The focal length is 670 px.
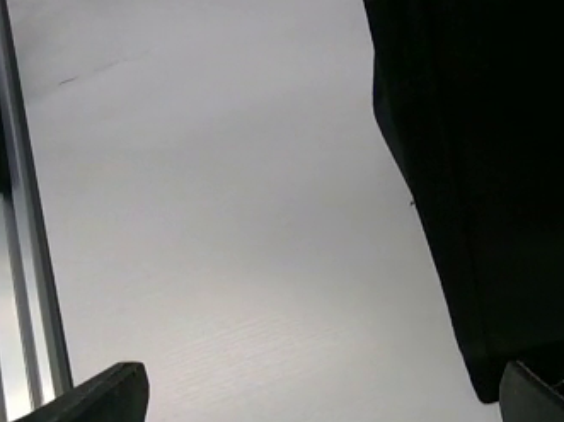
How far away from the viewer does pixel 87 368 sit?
1.556 ft

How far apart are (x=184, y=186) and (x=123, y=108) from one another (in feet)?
0.325

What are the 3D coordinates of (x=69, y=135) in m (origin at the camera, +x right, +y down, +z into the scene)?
(-0.174, -0.061, 0.573)

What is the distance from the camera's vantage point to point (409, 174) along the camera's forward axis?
0.212 meters

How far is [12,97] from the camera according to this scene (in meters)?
0.606

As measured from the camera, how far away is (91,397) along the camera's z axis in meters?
0.122

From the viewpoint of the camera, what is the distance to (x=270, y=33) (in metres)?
0.565

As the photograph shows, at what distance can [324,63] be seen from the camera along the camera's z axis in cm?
53.7

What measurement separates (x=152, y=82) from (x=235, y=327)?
231mm

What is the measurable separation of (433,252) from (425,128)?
0.235 ft

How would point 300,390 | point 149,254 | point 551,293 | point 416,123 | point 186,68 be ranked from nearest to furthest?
point 416,123
point 551,293
point 300,390
point 149,254
point 186,68

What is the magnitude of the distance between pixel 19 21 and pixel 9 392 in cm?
34.7

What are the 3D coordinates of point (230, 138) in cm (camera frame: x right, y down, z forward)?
(-3.9, -5.5, 52.9)

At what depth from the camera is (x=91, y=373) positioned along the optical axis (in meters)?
0.471

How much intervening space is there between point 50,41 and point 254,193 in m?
0.260

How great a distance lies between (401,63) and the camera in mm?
177

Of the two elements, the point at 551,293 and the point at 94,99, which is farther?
the point at 94,99

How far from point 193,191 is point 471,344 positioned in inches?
10.20

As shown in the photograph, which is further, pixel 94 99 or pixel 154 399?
pixel 94 99

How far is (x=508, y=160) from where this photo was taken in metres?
0.205

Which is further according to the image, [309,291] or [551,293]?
[309,291]

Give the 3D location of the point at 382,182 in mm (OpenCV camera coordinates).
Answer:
(72, -20, 478)

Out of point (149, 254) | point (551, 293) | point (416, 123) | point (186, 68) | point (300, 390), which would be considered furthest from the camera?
point (186, 68)
